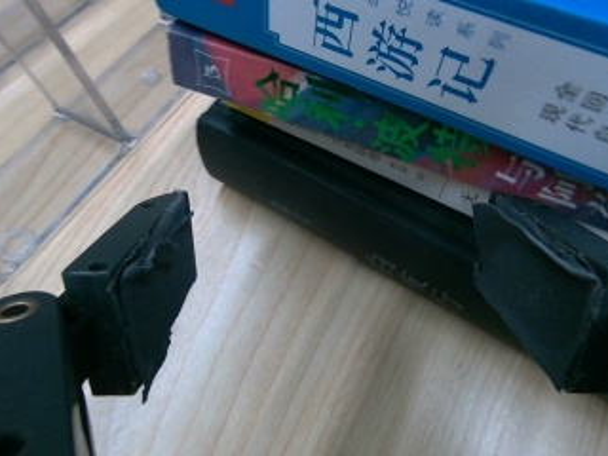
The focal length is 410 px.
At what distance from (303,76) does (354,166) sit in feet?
0.12

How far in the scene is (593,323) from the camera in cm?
6.9

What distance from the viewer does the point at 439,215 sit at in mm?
121

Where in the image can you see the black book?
(354, 228)

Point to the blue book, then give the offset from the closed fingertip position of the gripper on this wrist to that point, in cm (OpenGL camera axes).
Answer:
(496, 67), offset (3.1, 2.7, 2.8)

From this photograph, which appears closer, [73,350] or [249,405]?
[73,350]

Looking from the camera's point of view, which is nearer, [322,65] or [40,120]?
[322,65]

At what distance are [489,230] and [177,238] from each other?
7.0 centimetres

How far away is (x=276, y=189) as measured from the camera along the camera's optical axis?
144mm

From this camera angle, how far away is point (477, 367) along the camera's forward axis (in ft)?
0.44

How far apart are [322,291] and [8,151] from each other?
164 mm

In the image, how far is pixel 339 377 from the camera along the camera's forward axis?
0.14 metres

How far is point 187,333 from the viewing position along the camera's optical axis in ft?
0.48

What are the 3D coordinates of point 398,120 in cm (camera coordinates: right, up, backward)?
(2.4, 2.7, -10.3)

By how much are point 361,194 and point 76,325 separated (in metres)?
0.09

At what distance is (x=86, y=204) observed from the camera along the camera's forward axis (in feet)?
0.58

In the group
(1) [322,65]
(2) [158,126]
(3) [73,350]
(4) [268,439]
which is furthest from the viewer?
(2) [158,126]

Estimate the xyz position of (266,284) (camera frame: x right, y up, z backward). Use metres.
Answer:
(-0.014, -0.021, -0.154)

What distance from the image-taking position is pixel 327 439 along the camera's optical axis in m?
0.13
